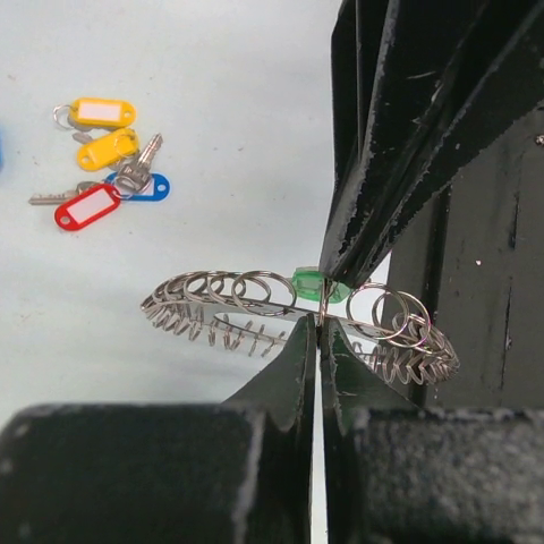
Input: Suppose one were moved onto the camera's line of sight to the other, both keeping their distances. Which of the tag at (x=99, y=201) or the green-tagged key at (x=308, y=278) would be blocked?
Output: the tag
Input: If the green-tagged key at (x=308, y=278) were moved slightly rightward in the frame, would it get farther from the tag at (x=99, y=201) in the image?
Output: yes
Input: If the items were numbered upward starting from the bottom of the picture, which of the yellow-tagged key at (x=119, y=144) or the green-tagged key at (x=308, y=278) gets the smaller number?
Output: the green-tagged key
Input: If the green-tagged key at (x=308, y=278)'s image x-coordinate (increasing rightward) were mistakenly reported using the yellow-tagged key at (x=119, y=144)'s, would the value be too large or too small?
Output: too small
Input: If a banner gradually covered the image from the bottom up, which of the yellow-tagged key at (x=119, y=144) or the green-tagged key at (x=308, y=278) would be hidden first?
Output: the green-tagged key
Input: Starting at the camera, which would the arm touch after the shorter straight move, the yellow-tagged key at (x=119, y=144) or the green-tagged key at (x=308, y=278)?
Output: the green-tagged key
